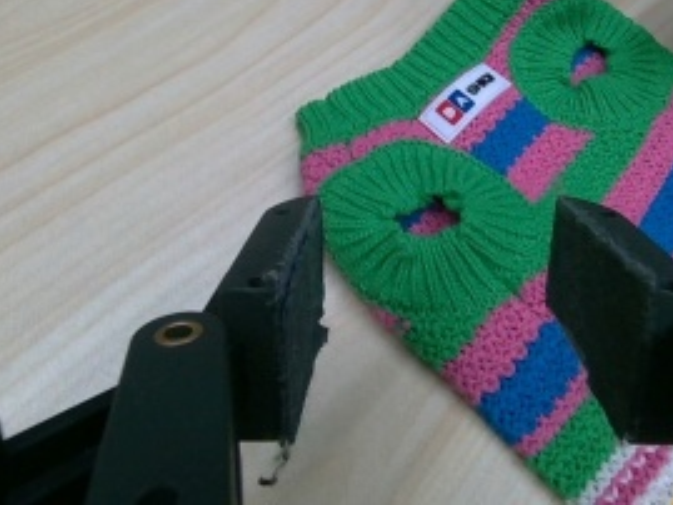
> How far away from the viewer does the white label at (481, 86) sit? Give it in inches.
7.6 in
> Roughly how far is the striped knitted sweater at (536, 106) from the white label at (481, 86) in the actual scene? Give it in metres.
0.021 m
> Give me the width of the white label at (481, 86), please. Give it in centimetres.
1.5 cm
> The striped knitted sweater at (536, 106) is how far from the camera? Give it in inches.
7.7 in
